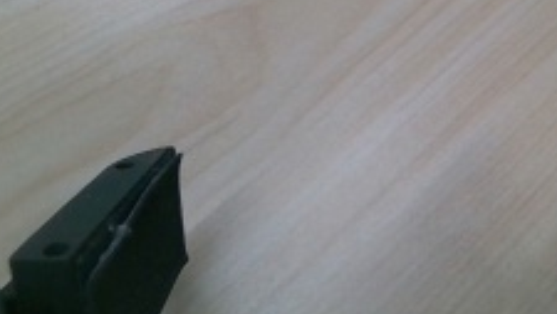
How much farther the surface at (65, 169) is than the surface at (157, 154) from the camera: 34 millimetres.
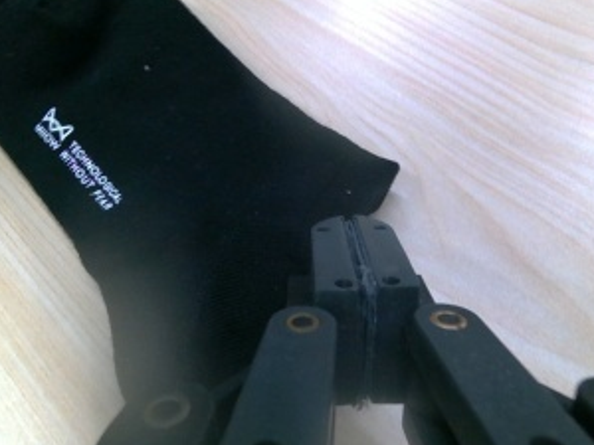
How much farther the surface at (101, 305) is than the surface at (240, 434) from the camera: 81 millimetres.
